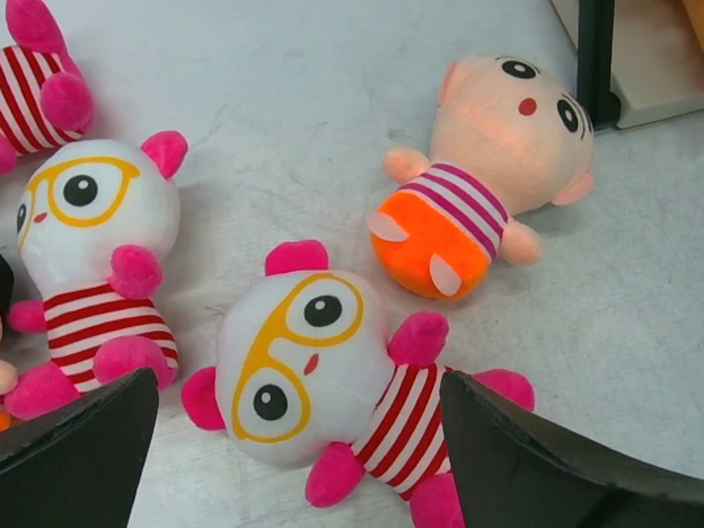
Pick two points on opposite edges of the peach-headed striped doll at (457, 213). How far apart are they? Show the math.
Physical span ~ 16.4 cm
Edge pixels: (405, 288), (554, 79)
Span in pixels = sqrt((554 - 405)**2 + (288 - 79)**2) = 257 px
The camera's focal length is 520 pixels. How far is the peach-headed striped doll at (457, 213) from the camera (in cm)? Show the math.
Distance from the camera = focal length * physical span / span in pixels = 520 * 16.4 / 257 = 33.2 cm
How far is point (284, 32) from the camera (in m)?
0.452
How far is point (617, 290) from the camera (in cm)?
37.6
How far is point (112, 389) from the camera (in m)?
0.123
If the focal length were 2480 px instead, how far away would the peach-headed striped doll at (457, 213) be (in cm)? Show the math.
Distance from the camera = focal length * physical span / span in pixels = 2480 * 16.4 / 257 = 158.3 cm
